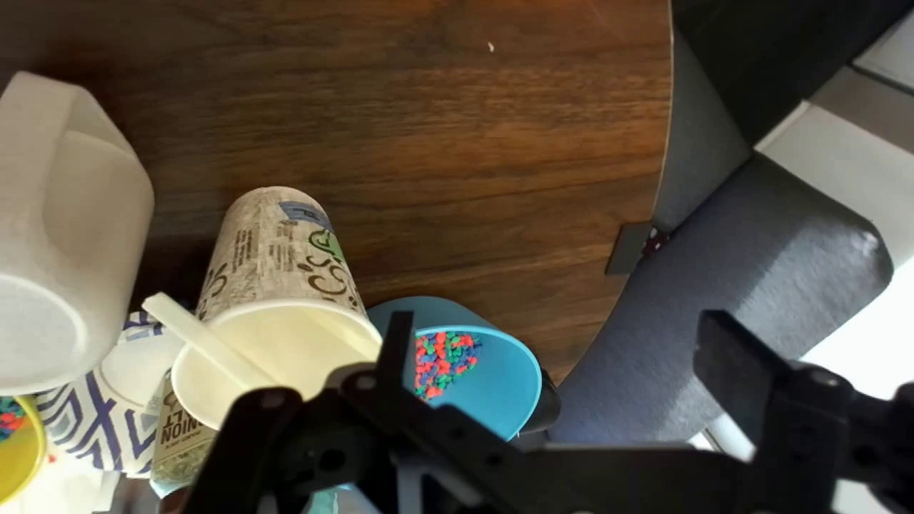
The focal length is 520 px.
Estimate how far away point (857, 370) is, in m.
1.34
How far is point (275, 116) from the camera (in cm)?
27.9
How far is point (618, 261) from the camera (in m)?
0.43
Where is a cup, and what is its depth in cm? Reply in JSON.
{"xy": [280, 308], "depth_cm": 20.8}
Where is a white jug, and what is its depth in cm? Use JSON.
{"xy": [74, 180], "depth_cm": 20.4}
